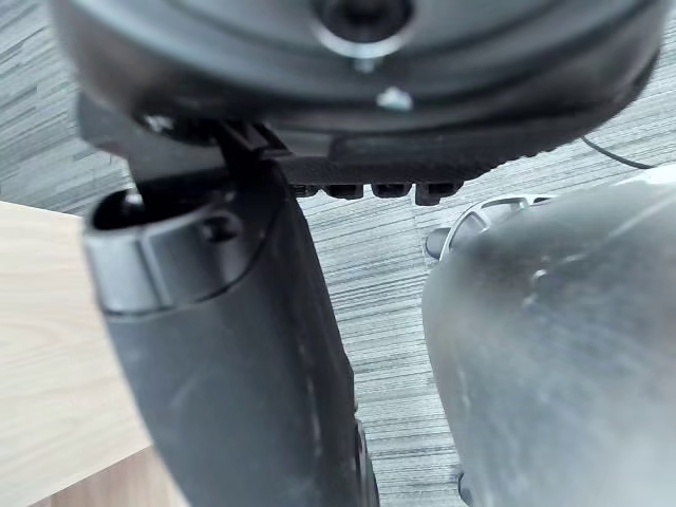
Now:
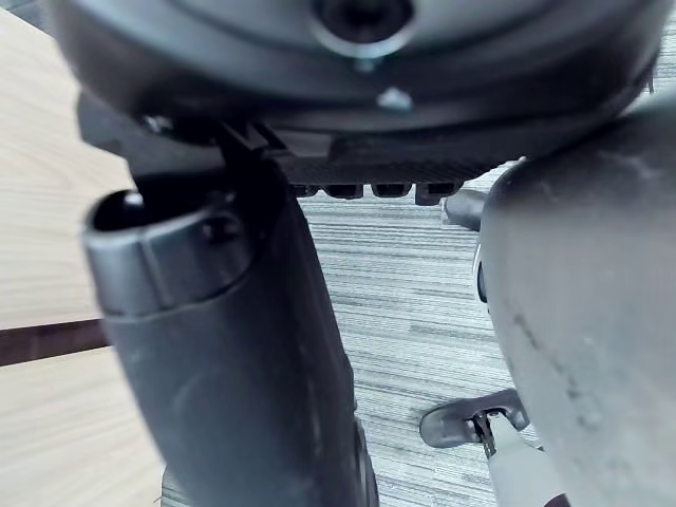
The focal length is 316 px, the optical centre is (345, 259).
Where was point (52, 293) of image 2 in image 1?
[61, 454]
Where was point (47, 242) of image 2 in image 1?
[46, 404]
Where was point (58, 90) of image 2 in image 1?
[31, 252]
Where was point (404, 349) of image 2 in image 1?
[429, 404]
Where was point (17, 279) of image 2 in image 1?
[25, 452]
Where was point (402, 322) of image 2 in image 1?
[420, 377]
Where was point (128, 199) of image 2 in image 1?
on the gripper
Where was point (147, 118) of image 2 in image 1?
on the gripper
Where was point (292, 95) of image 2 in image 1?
on the gripper
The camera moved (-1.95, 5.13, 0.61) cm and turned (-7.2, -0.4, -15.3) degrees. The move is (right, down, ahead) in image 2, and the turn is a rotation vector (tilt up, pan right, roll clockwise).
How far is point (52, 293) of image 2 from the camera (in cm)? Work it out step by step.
Match in image 1: (61, 454)
Lens distortion: too large to triangulate
Depth by eye ≈ 42.5 cm
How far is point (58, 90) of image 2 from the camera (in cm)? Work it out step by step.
Match in image 1: (31, 252)
Lens distortion: too large to triangulate
Depth by eye ≈ 41.0 cm
